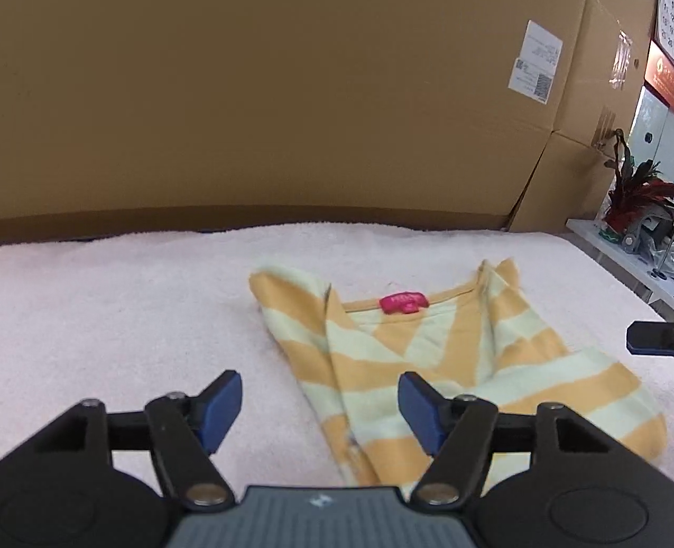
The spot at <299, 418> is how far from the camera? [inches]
7.9
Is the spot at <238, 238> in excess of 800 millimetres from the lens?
No.
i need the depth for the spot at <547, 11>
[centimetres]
34.2
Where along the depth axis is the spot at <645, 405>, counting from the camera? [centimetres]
18.3
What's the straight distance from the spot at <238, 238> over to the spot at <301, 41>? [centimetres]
17.9
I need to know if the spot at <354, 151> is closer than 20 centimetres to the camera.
No.
